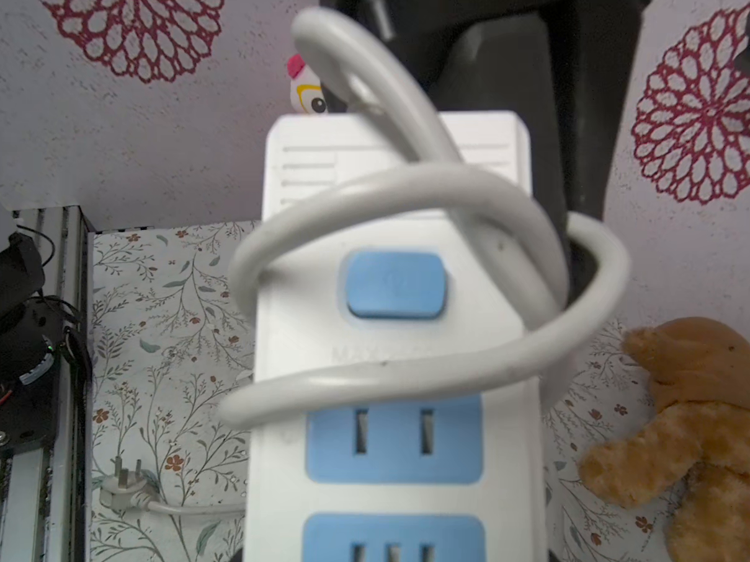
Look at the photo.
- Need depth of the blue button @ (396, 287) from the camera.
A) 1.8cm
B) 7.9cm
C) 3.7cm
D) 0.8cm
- B
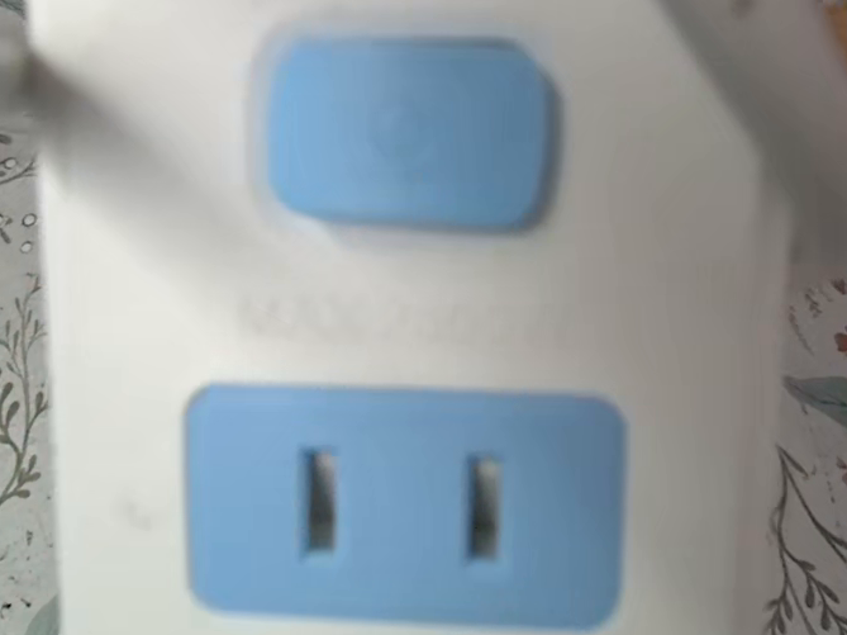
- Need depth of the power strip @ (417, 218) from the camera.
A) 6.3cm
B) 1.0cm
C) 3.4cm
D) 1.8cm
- A
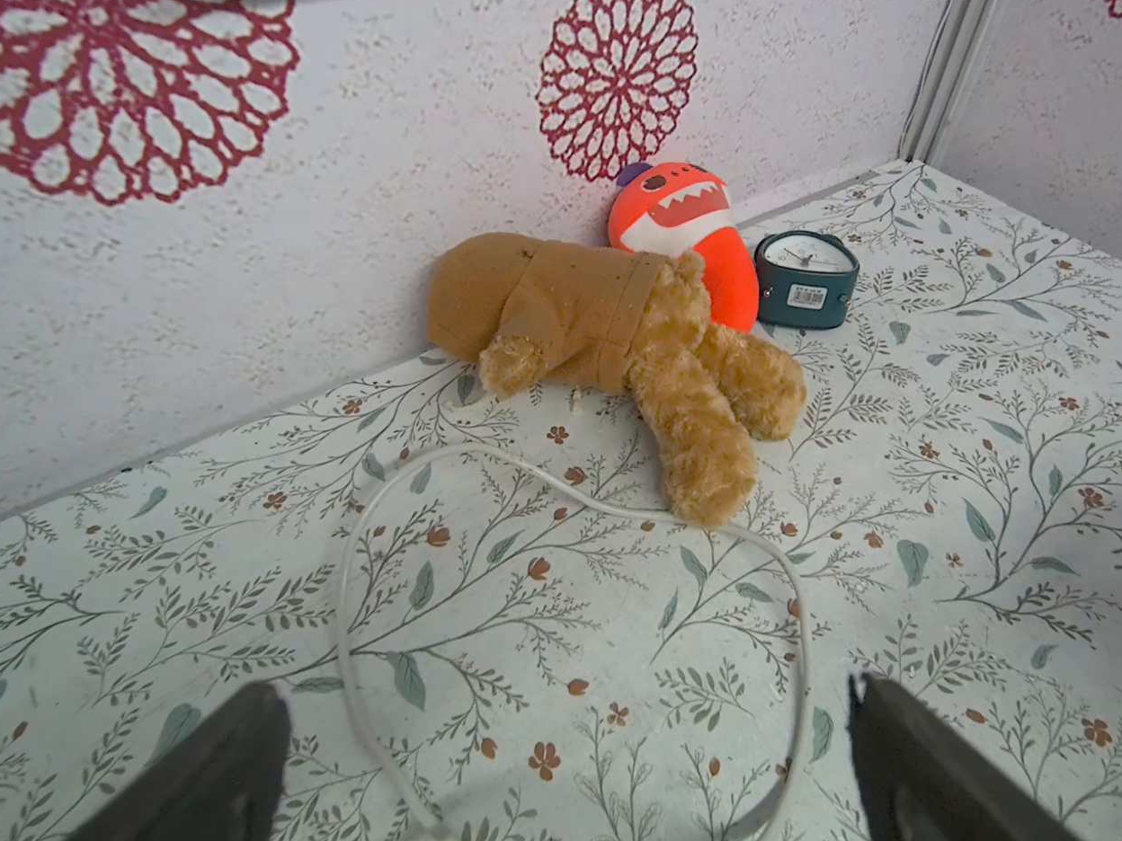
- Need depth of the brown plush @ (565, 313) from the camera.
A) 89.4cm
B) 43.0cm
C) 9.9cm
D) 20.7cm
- B
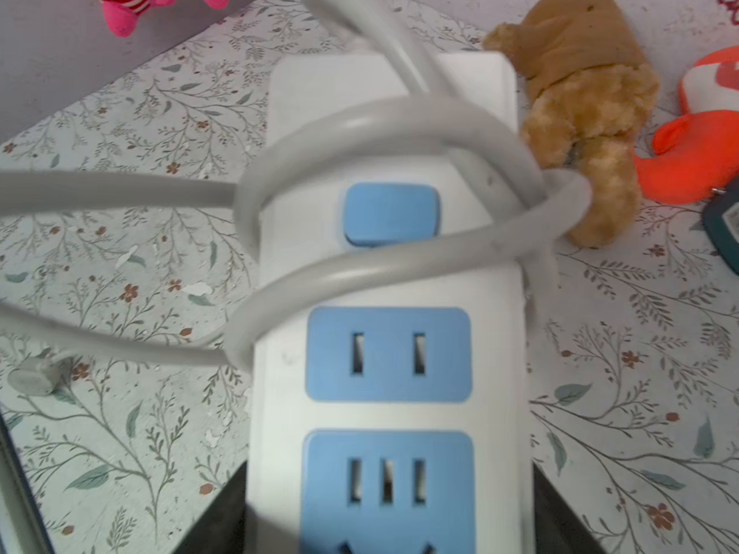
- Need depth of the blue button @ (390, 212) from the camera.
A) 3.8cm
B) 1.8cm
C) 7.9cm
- C
